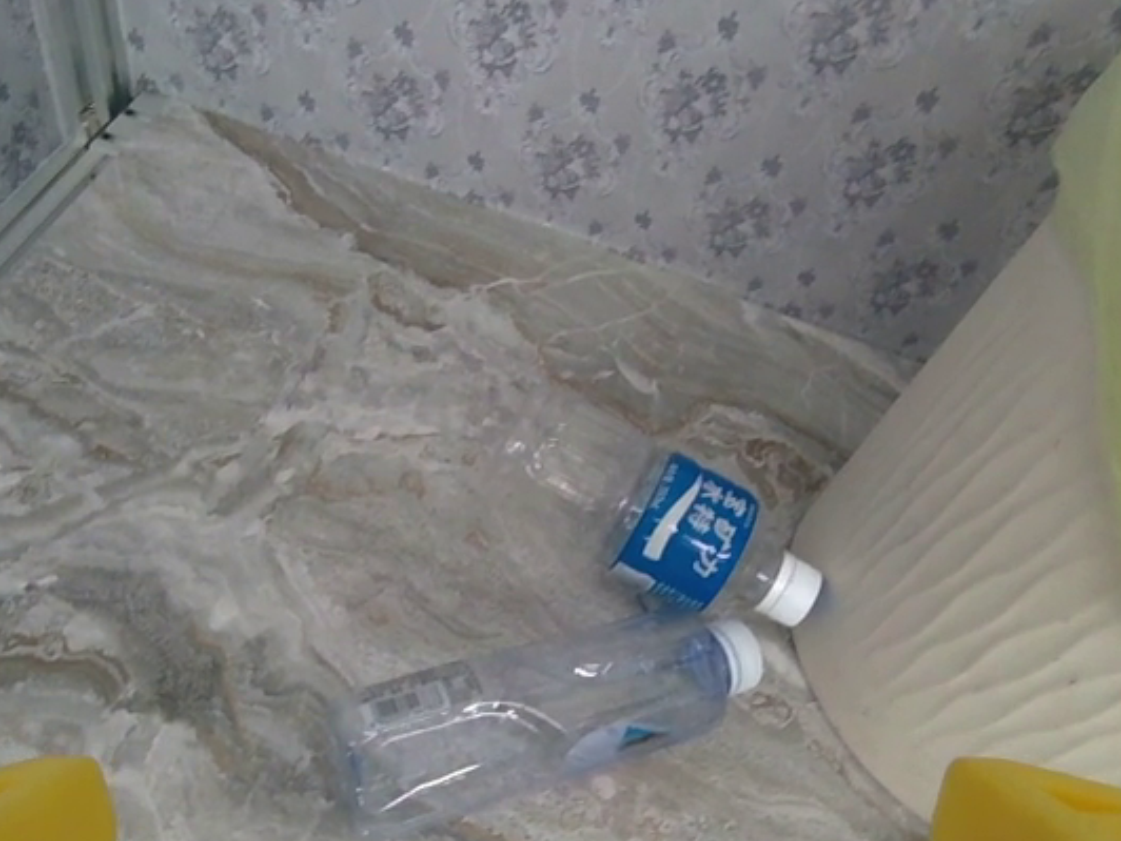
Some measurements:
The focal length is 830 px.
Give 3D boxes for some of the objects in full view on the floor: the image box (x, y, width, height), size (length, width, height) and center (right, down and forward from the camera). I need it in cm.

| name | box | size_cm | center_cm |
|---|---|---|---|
| clear plastic bottle | [333, 613, 430, 224] | [17.7, 5.1, 5.4] | [-0.1, 11.8, 32.4] |
| clear plastic bottle | [504, 392, 318, 234] | [16.8, 10.0, 6.4] | [4.8, 3.6, 40.2] |

